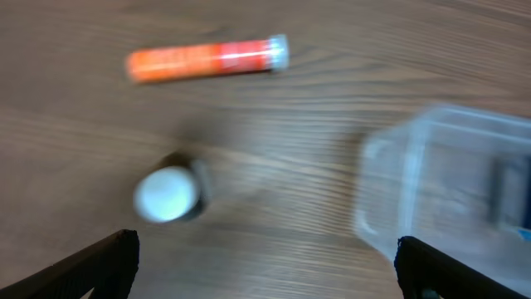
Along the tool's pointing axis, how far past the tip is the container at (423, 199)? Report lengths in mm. ~168 mm
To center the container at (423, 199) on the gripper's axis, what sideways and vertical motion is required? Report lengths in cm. right by 17.1 cm; down by 10.4 cm
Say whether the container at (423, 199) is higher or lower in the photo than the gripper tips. higher
